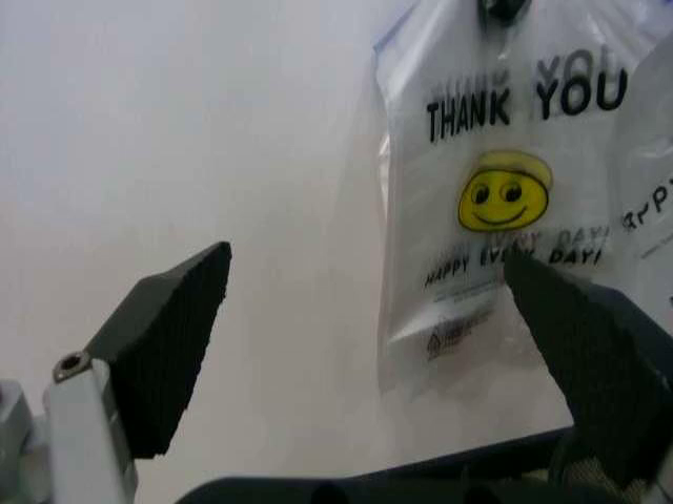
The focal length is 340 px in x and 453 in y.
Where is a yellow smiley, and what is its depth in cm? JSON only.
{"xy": [506, 196], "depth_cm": 41.6}
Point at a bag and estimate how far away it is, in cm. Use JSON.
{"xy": [503, 99], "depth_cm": 39.2}
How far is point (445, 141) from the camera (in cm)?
37.5
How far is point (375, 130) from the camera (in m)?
0.416
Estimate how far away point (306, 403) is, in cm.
49.5
